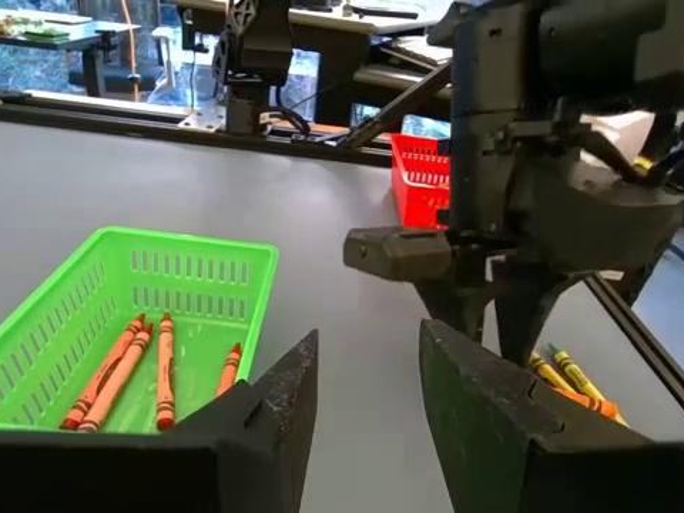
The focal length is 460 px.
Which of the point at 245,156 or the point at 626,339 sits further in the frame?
the point at 245,156

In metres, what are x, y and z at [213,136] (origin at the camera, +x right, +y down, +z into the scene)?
(-0.167, -0.155, 0.589)

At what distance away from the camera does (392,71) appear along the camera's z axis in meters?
0.89

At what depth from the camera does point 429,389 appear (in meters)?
0.09

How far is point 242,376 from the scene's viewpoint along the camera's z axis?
19.4 centimetres

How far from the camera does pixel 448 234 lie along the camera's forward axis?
0.789ft

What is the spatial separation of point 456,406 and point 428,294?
0.17 meters

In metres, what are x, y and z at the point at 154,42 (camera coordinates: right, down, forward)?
(-1.191, -1.362, 2.863)

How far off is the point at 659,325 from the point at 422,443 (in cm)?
203.4

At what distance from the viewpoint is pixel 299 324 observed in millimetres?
317

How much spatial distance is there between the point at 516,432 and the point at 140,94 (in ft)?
8.95

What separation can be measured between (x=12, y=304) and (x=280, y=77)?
1.306 feet

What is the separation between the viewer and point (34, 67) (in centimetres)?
281.2

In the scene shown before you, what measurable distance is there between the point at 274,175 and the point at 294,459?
0.48 metres

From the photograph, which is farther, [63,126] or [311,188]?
[63,126]

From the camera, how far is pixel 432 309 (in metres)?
0.26

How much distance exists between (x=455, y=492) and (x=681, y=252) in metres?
2.98

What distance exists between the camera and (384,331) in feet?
1.06

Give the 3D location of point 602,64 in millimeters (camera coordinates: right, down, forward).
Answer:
(104, -77, 190)

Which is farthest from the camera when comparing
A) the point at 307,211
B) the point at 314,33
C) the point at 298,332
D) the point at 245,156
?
the point at 314,33

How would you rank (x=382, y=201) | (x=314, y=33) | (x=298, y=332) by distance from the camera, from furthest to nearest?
1. (x=314, y=33)
2. (x=382, y=201)
3. (x=298, y=332)

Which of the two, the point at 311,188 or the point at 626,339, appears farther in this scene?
the point at 311,188

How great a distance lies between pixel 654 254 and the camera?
0.700ft
